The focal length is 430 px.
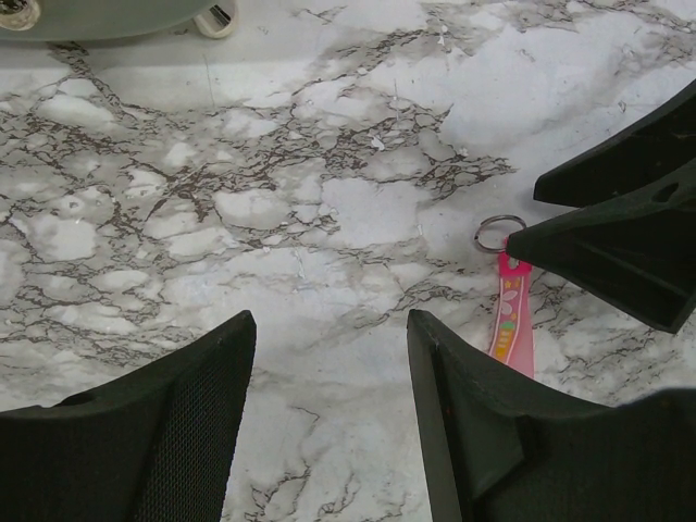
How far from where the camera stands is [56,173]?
215 mm

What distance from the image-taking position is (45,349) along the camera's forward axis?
0.20 m

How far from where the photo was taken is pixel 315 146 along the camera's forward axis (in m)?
0.25

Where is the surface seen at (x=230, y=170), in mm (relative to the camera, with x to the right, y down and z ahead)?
(-67, -53, 234)

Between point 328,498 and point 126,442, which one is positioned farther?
point 328,498

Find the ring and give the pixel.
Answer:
(499, 233)

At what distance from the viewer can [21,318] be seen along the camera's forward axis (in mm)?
203

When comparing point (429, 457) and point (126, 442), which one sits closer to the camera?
point (126, 442)

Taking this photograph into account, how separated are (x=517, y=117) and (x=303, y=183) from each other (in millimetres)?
149

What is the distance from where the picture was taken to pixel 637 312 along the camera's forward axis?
0.19 m

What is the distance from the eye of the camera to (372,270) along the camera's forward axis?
24.4 centimetres

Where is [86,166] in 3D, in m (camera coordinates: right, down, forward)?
(-0.138, -0.052, 0.219)

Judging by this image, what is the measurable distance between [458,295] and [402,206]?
62mm

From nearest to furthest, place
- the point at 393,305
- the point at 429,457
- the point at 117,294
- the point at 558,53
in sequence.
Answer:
the point at 429,457 < the point at 117,294 < the point at 393,305 < the point at 558,53

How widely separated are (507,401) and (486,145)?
0.23 meters

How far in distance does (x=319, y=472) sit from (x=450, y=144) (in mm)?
205

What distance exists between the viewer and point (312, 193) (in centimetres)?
24.2

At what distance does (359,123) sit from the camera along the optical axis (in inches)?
10.01
